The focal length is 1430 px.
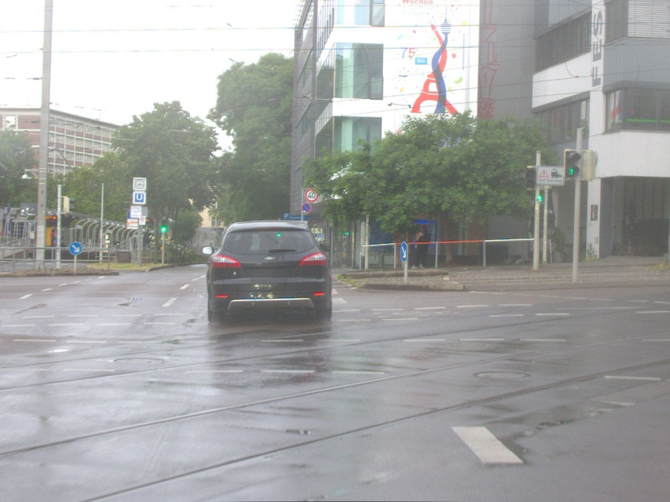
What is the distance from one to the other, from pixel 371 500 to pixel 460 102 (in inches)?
2111

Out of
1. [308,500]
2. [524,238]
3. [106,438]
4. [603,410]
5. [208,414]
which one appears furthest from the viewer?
[524,238]

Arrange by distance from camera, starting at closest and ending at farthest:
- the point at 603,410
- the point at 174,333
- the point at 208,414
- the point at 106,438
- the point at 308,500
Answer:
1. the point at 308,500
2. the point at 106,438
3. the point at 208,414
4. the point at 603,410
5. the point at 174,333

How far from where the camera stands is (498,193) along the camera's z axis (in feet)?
175

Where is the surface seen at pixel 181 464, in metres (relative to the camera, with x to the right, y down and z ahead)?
(-0.96, 1.33, 9.00)

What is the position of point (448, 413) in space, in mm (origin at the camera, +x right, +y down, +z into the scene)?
(897, 1275, 11341)

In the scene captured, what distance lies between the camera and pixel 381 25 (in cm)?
6066

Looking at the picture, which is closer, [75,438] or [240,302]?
[75,438]

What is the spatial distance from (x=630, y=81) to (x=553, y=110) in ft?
33.8

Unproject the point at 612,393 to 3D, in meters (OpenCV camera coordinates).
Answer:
(2.50, 1.28, 12.96)

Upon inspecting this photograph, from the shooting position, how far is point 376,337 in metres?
17.9

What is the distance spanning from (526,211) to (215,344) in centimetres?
3673

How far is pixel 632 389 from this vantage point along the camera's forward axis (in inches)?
520

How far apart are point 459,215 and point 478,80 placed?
7.58 metres

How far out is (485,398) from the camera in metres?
12.4

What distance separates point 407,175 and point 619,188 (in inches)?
321

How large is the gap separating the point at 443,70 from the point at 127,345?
4469 cm

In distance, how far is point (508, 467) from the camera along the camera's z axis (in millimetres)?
9112

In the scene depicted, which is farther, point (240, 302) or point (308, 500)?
point (240, 302)

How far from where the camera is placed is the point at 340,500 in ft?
26.1

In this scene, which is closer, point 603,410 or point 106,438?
point 106,438

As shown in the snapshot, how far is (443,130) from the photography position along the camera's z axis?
58138mm

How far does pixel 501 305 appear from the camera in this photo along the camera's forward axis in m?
23.2
